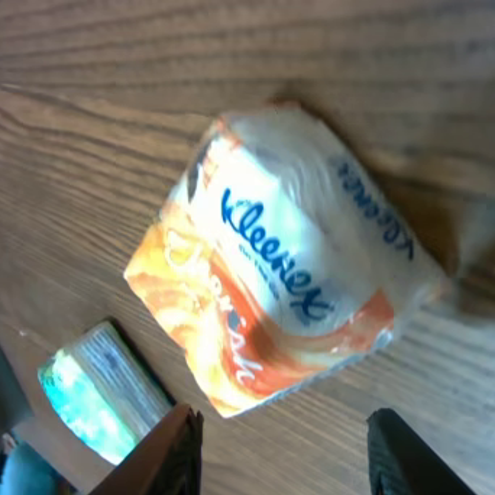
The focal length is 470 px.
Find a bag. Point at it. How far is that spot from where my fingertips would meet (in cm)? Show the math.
Where the fingertips would meet: at (295, 431), depth ~ 9.5 cm
Bag: at (282, 272), depth ~ 8.3 cm
Ahead = object depth - fingertip depth = 8.3 - 9.5 = -1.2 cm
Right of the fingertips ~ -0.2 cm
Down from the fingertips ~ -3.2 cm
Distance = sqrt(ahead**2 + right**2 + down**2) = sqrt((-1.2)**2 + (-0.2)**2 + (-3.2)**2) = 3.4 cm
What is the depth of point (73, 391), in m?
0.20
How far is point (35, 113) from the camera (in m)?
0.17
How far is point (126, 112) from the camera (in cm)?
14.1
